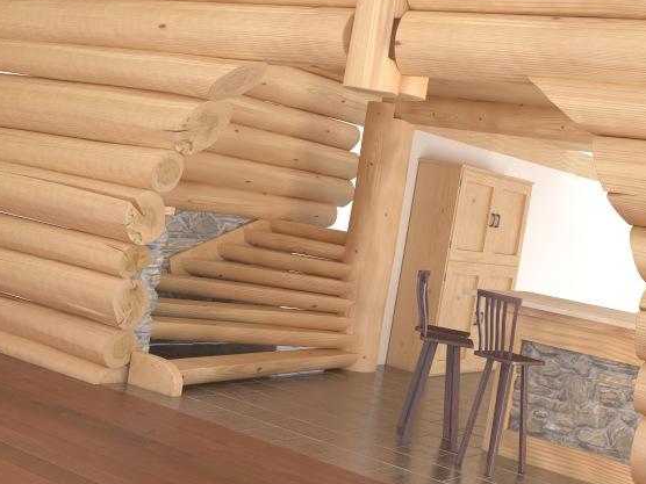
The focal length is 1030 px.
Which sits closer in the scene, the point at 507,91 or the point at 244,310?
the point at 507,91

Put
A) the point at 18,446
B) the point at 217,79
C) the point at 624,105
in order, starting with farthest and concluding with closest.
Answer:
the point at 217,79, the point at 18,446, the point at 624,105

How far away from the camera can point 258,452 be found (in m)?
7.19

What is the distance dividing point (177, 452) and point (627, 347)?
3.36 m

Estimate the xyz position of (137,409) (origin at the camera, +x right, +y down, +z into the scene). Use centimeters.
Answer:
(-139, 126, 791)

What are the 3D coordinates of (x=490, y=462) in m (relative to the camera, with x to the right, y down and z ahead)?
(1.22, 1.61, 7.45)

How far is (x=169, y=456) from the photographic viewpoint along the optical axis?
6.75 m

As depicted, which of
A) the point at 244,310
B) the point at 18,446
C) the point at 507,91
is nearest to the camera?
the point at 18,446

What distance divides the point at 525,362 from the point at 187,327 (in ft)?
10.9

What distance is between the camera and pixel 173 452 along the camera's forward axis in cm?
687

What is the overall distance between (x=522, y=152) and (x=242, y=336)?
5541 millimetres

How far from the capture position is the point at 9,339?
9.28 metres

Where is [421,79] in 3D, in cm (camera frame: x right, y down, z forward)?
(71, -118, 743)

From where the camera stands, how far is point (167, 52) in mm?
8489

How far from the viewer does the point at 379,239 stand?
11116 millimetres

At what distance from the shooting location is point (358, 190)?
36.7 feet

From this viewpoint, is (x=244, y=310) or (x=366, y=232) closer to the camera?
(x=244, y=310)

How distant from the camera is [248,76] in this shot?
26.4ft

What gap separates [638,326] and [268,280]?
18.8 feet

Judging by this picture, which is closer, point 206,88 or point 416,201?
point 206,88

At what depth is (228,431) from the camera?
25.1 feet

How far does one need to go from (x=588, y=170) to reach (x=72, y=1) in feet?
29.5

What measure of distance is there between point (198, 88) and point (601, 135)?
336 centimetres
